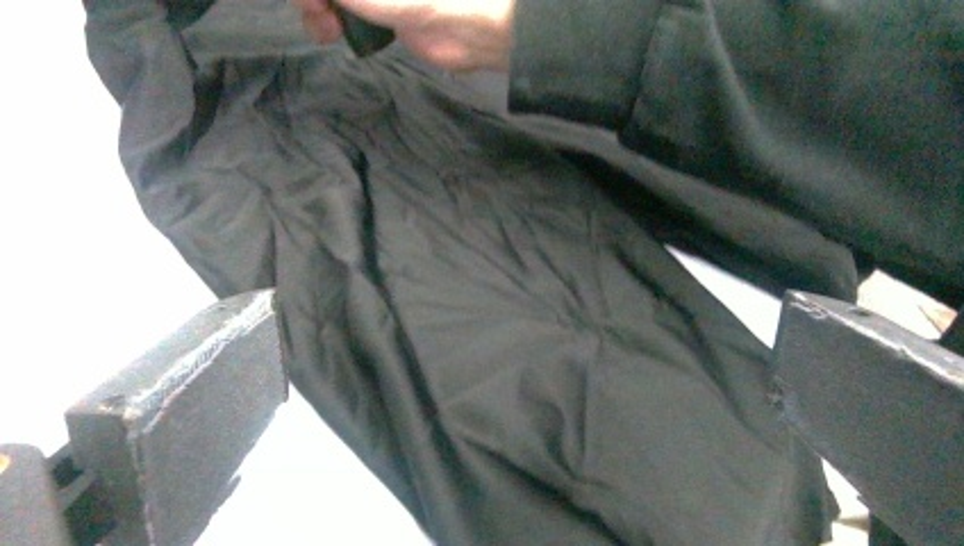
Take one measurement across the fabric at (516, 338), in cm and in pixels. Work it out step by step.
Actual size ~ 30.5 cm
Edges: (131, 175), (819, 468)
Size in pixels = sqrt((819 - 131)**2 + (468 - 175)**2) = 748 px
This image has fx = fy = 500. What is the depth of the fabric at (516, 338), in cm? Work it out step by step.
Depth = focal length * actual size / size in pixels = 500 * 30.5 / 748 = 20.4 cm
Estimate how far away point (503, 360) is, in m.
0.185
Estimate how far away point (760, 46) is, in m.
0.189
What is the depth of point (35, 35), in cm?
27.6
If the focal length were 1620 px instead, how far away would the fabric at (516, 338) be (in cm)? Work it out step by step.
Depth = focal length * actual size / size in pixels = 1620 * 30.5 / 748 = 66.1 cm
